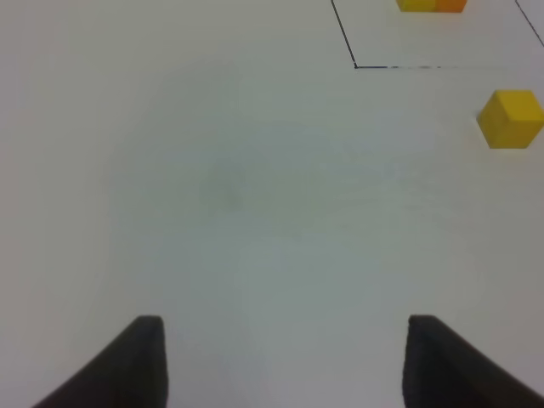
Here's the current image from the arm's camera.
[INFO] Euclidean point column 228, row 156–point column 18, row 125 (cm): 17.7
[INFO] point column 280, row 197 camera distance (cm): 42.5
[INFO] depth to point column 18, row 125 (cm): 43.8
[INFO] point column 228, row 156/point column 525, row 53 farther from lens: point column 525, row 53
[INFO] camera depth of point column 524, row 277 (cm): 40.7
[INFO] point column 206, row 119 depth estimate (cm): 46.4
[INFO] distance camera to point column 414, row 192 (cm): 44.2
